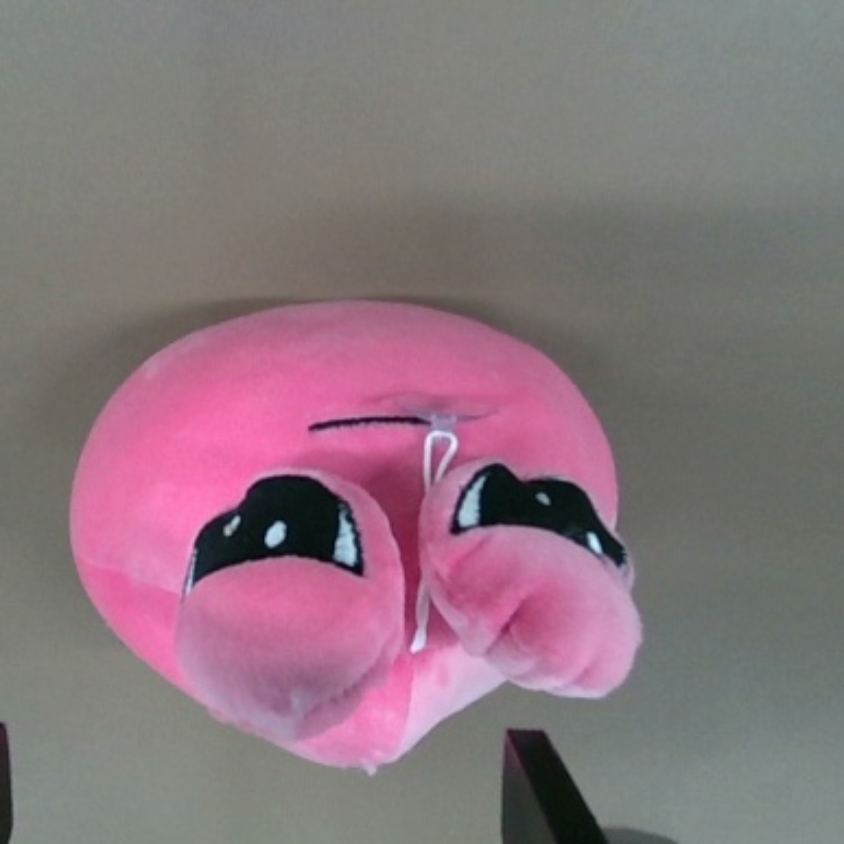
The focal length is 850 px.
> How far are the tips of the gripper jaws from the toy near (274,440)?
87 millimetres
